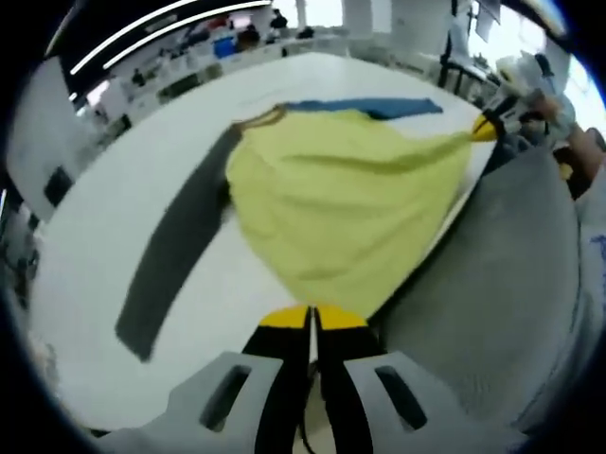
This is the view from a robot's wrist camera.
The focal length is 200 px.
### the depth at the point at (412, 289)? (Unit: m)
It's 0.192 m away.

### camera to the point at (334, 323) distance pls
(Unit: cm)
Depth: 8.9 cm.

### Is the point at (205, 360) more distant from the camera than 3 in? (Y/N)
Y

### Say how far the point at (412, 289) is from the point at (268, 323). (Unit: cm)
I'd say 17.0 cm.

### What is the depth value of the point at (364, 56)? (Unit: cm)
239.5 cm from the camera.

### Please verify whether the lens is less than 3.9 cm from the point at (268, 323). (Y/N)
N

